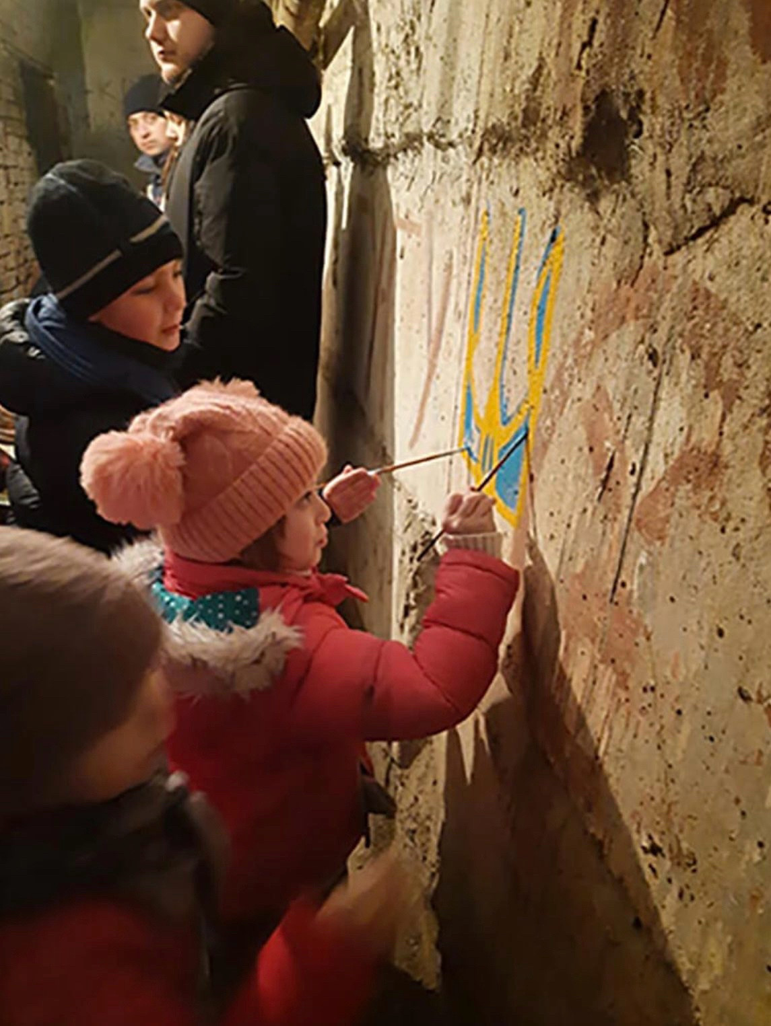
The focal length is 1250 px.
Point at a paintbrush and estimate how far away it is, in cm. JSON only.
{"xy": [414, 462], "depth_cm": 150.0}
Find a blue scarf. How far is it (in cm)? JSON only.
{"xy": [101, 353], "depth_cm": 172.0}
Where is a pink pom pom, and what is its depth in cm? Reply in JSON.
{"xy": [135, 478], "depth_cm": 127.8}
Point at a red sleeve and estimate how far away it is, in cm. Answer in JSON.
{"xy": [422, 672], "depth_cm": 132.3}
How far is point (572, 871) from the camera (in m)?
1.332
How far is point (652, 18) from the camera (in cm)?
109.9
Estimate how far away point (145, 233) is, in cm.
177.7
